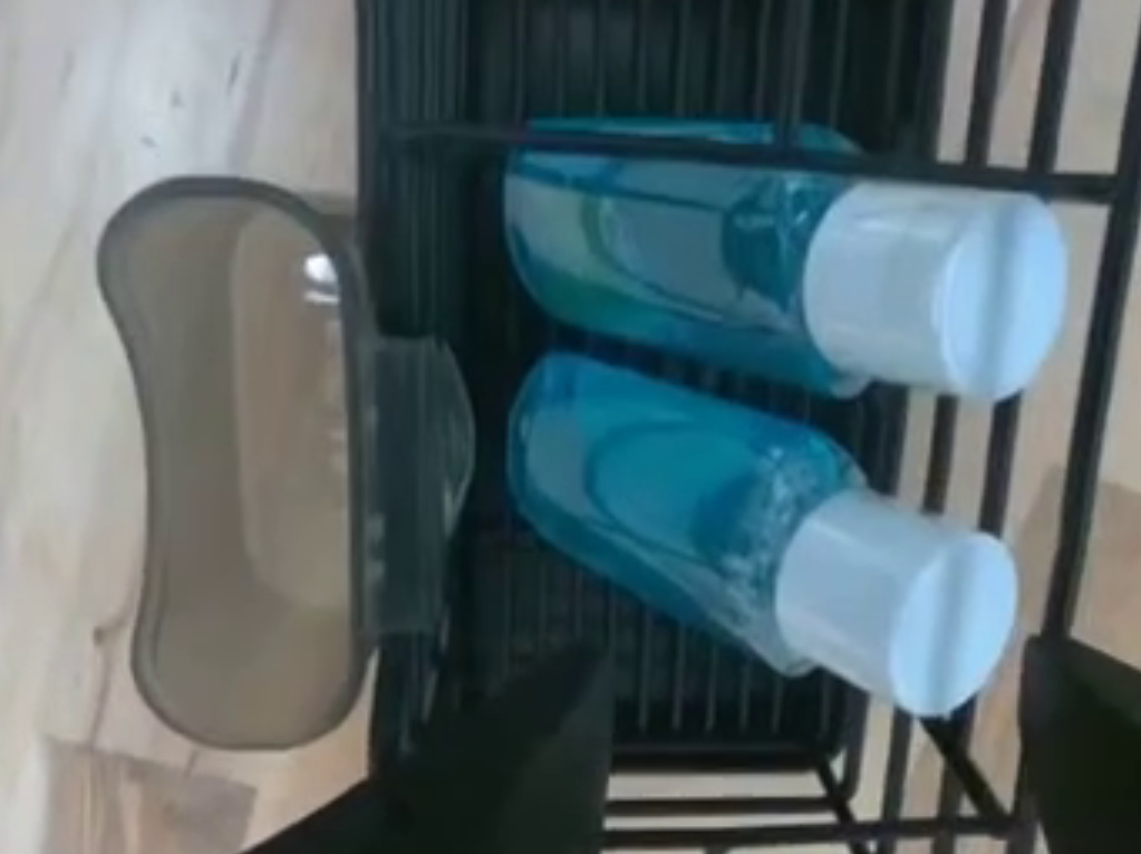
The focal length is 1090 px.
The real width of the white cap seen at (898, 584) is roughly 27 millimeters.
From where the picture was taken, the white cap seen at (898, 584) is about 123 millimeters away.
